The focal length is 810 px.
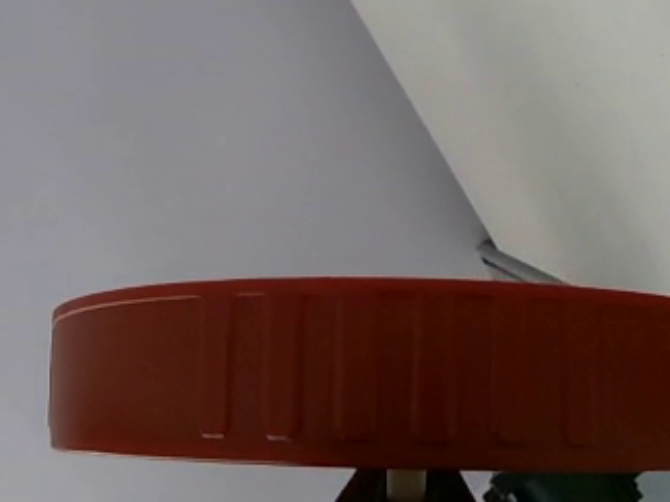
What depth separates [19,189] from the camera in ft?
2.312

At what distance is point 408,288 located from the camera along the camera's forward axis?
0.085 metres

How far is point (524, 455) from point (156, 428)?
4.2 cm

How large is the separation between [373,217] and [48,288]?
11.63 inches

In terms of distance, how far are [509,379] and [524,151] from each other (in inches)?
18.92

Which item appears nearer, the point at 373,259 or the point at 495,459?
the point at 495,459

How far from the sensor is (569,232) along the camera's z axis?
56.2 centimetres

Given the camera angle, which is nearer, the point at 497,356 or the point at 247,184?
the point at 497,356

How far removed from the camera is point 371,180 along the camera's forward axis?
77.8 cm

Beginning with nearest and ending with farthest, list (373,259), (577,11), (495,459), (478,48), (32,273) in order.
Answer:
(495,459)
(577,11)
(478,48)
(32,273)
(373,259)

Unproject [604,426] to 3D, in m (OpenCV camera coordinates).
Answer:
(0.030, 0.019, 0.085)

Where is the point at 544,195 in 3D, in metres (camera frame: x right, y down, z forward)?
(0.146, -0.039, 0.558)

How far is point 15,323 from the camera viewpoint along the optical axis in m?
0.726

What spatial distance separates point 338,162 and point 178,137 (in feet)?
0.468

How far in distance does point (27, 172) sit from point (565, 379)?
2.235ft

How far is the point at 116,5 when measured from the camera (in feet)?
2.277

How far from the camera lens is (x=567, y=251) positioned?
592mm

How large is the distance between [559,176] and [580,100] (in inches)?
3.83

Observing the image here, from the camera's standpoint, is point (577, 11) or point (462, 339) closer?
point (462, 339)

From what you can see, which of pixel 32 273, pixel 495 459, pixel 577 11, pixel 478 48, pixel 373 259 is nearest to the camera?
pixel 495 459

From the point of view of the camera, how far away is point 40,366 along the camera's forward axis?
0.739 metres

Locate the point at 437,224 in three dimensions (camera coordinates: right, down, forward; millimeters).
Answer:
(103, -26, 806)

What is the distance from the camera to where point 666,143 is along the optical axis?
372 mm
